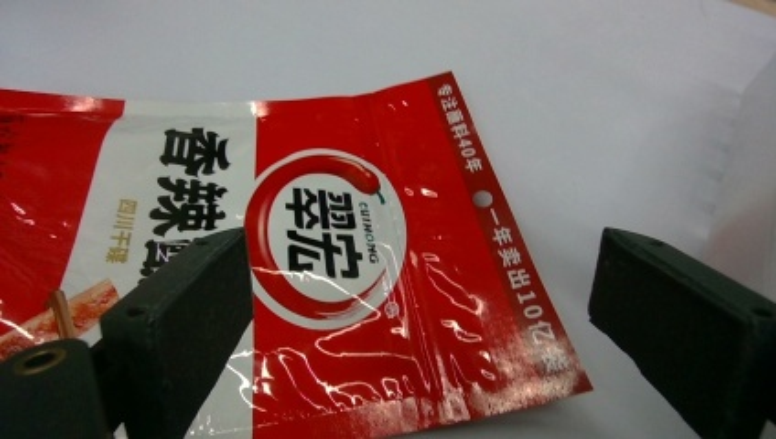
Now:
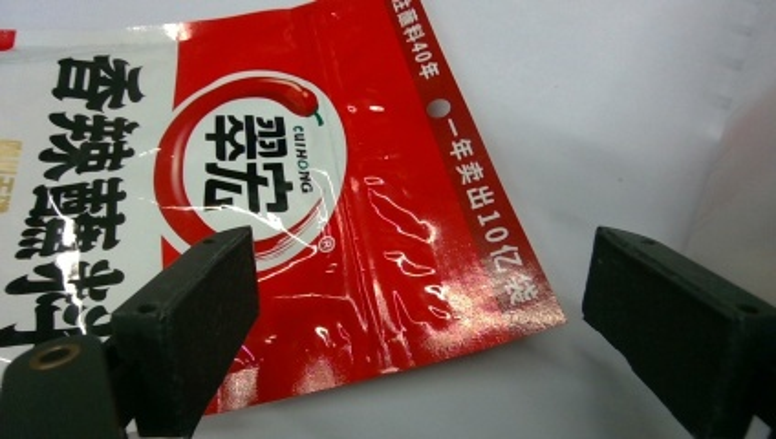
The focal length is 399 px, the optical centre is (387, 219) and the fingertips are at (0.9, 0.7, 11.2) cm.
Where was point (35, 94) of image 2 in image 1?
[147, 160]
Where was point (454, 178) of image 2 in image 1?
[497, 260]
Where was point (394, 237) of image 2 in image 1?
[449, 307]
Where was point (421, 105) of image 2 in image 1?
[468, 194]
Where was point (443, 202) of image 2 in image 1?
[488, 280]
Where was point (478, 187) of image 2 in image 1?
[517, 270]
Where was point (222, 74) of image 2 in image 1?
[295, 149]
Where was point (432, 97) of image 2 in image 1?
[477, 189]
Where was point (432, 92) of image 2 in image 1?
[477, 184]
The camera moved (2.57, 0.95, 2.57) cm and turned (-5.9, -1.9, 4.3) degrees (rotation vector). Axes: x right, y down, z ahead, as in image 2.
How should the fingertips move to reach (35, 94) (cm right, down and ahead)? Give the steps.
Match in image 1: (147, 160)
Lens distortion: small
Without the rotation = (147, 160) rotated by (5.9, 1.9, -4.3) degrees = (155, 137)
Disparity in x = 155 - 35 = 120 px
Pixels from centre = 155 - 387 = -232 px
Depth = (focal length * move right - pixels from centre * move ahead) / disparity = (399 * 2.57 - (-232) * 2.57) / 120 = (1025.43 - (-596.24)) / 120 = 1621.67 / 120 = 13.5 cm
Right of the camera = (x - centre x) * depth / focal length = (35 - 387) * 13.5 / 399 = -11.9 cm
Down from the camera = (y - centre y) * depth / focal length = (94 - 219) * 13.5 / 399 = -4.2 cm
Offset = (right, down, depth) - fingertips = (-11.9, -4.2, 13.5) - (0.9, 0.7, 11.2) = (-12.8, -4.9, 2.3) cm
Would the fingertips close on that exact spot? no
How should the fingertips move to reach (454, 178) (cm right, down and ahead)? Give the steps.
Match in image 1: (497, 260)
Lens distortion: small
Without the rotation = (497, 260) rotated by (5.9, 1.9, -4.3) degrees = (512, 210)
Disparity in x = 512 - 454 = 58 px
Pixels from centre = 512 - 387 = 125 px
Depth = (focal length * move right - pixels from centre * move ahead) / disparity = (399 * 2.57 - 125 * 2.57) / 58 = (1025.43 - 321.25) / 58 = 704.18 / 58 = 12.1 cm
Right of the camera = (x - centre x) * depth / focal length = (454 - 387) * 12.1 / 399 = 2.0 cm
Down from the camera = (y - centre y) * depth / focal length = (178 - 219) * 12.1 / 399 = -1.2 cm
Offset = (right, down, depth) - fingertips = (2.0, -1.2, 12.1) - (0.9, 0.7, 11.2) = (1.1, -1.9, 0.9) cm
Would the fingertips close on that exact spot? maybe
